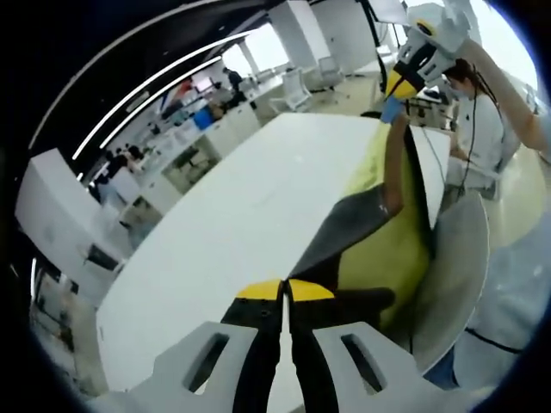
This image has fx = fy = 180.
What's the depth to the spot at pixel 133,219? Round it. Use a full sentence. The distance between the lens and the spot at pixel 133,219 is 311cm.
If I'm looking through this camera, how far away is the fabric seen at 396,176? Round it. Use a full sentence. The fabric seen at 396,176 appears at a camera distance of 16cm.
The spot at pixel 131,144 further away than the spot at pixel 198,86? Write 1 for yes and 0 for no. 1
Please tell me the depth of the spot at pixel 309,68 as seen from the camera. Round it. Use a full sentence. The depth of the spot at pixel 309,68 is 287cm.
